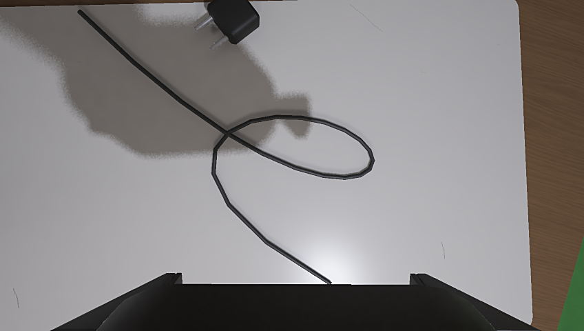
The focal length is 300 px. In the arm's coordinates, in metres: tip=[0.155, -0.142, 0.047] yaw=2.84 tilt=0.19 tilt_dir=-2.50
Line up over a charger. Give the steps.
Charger: pixel (231, 20)
Going straight down, the gripper lands at: (278, 220)
Offset right in the picture: about -0.038 m
Offset up in the picture: about 0.160 m
Picture right, in the arm's axes = (cos(yaw), sin(yaw)) = (cos(2.84), sin(2.84)) = (-0.955, 0.297)
Picture up, in the arm's axes = (-sin(yaw), cos(yaw)) = (-0.297, -0.955)
Move = offset right * picture right + offset up * picture up = -0.038 * (-0.955, 0.297) + 0.160 * (-0.297, -0.955) = (-0.011, -0.164) m
Goal = tip + move = (0.155, -0.142) + (-0.011, -0.164) = (0.144, -0.306) m
Length of the move = sqrt((-0.011)^2 + (-0.164)^2) = 0.164 m
Lined up before the move (within 0.02 m)? 0.164 >= 0.02, so no
